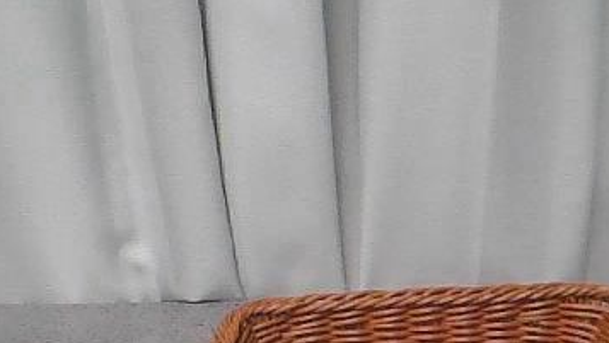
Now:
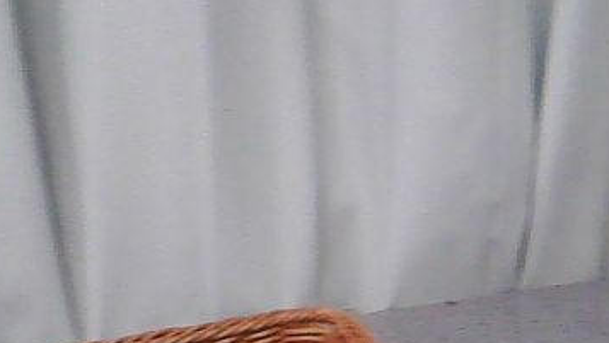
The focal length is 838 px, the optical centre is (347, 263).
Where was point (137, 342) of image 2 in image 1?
[417, 295]
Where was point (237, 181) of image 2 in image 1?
[519, 152]
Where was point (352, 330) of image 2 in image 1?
out of view
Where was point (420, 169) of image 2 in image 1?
out of view
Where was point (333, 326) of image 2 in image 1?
out of view
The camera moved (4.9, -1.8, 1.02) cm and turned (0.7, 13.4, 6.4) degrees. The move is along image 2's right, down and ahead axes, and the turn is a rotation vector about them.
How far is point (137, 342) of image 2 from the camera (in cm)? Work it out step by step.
In image 1: (417, 295)
Lens distortion: small
Without the rotation = (417, 295) rotated by (-0.7, -13.4, -6.4) degrees = (224, 309)
Parallax in x = 224 - 137 = 87 px
Pixels from centre = 224 - 347 = -123 px
Depth = (focal length * move right - pixels from centre * move ahead) / parallax = (838 * 4.9 - (-123) * 1.02) / 87 = (4106.2 - (-125.46)) / 87 = 4231.66 / 87 = 48.6 cm
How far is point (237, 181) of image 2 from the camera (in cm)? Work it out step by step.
In image 1: (519, 152)
Lens distortion: small
Without the rotation = (519, 152) rotated by (-0.7, -13.4, -6.4) degrees = (308, 157)
Parallax in x = 308 - 237 = 71 px
Pixels from centre = 308 - 347 = -39 px
Depth = (focal length * move right - pixels from centre * move ahead) / parallax = (838 * 4.9 - (-39) * 1.02) / 71 = (4106.2 - (-39.78)) / 71 = 4145.98 / 71 = 58.4 cm
